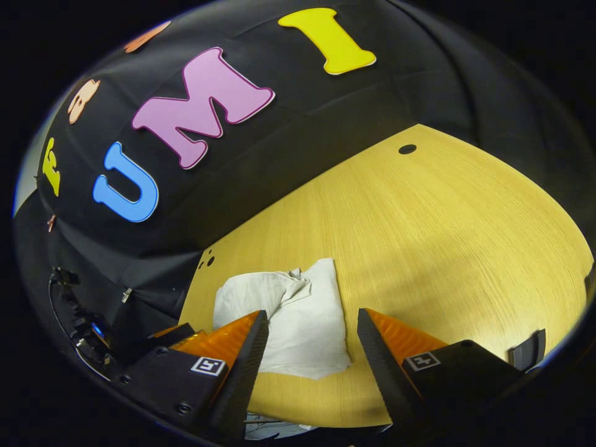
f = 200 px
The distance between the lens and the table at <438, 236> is 11 inches.
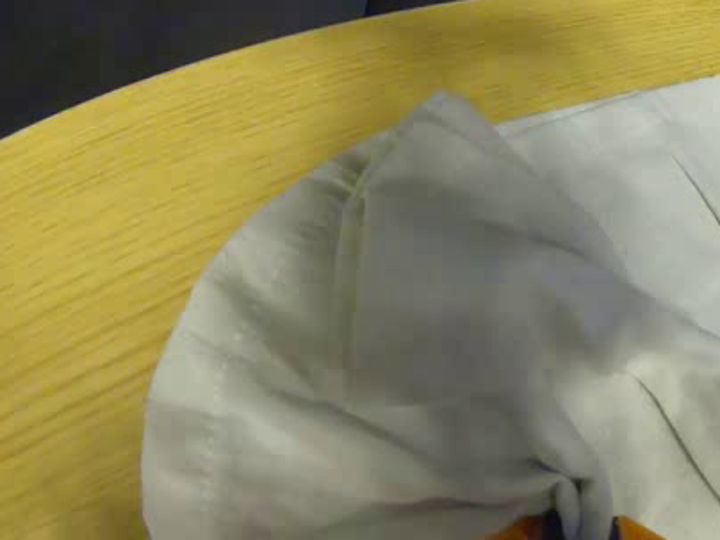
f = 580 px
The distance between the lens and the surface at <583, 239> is 7 inches.
